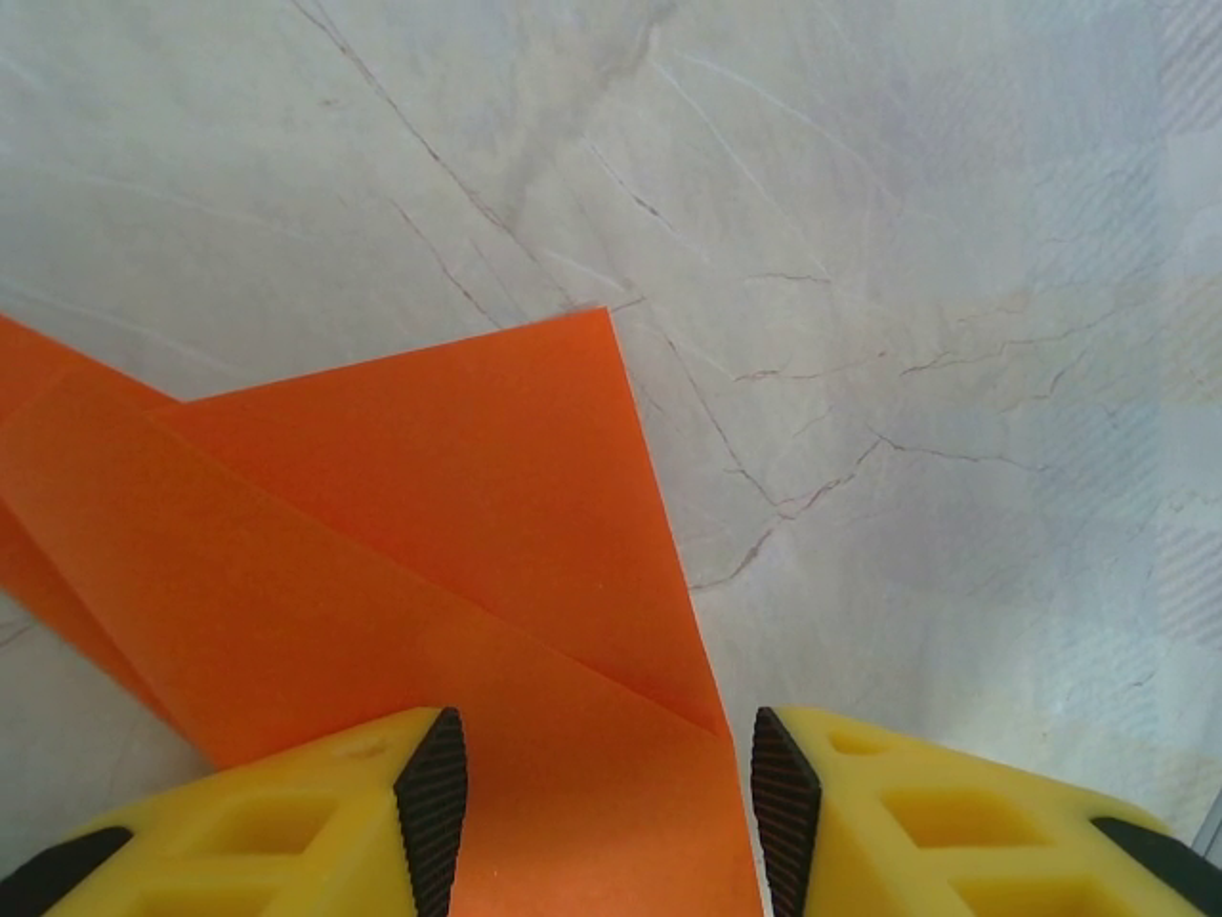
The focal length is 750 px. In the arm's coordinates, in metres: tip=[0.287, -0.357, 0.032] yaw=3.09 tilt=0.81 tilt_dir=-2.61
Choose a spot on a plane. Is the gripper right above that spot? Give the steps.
Plane: pixel (421, 554)
Where the gripper would land: (542, 715)
Gap right in the image ≈ -0.016 m
Gap up in the image ≈ 0.024 m
Image right, in the arm's axes = (cos(yaw), sin(yaw)) = (cos(3.09), sin(3.09)) = (-0.999, 0.052)
Image up, in the arm's axes = (-sin(yaw), cos(yaw)) = (-0.052, -0.999)
Move = gap right · image right + gap up · image up = -0.016 · (-0.999, 0.052) + 0.024 · (-0.052, -0.999) = (0.015, -0.025) m
Goal = tip + move = (0.287, -0.357) + (0.015, -0.025) = (0.302, -0.382) m
Distance to move = √(0.015² + (-0.025)²) = 0.029 m
Lined up (within 0.02 m)? 0.029 ≥ 0.02, so no
